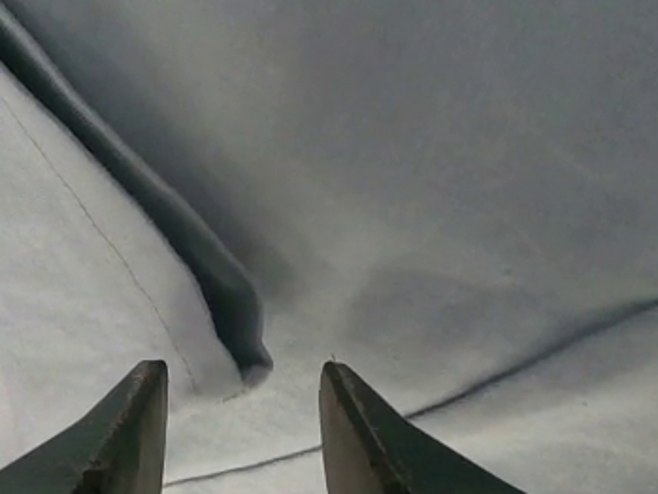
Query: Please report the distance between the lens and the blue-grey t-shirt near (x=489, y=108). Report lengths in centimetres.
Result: 12.8 centimetres.
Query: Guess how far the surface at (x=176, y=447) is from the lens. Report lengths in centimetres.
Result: 19.7 centimetres.
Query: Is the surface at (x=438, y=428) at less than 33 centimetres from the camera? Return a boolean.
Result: True
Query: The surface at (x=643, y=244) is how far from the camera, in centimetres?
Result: 13.1 centimetres.
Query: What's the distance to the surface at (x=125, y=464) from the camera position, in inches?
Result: 3.8 inches.
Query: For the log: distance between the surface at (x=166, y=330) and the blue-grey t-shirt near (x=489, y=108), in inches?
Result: 3.5 inches.
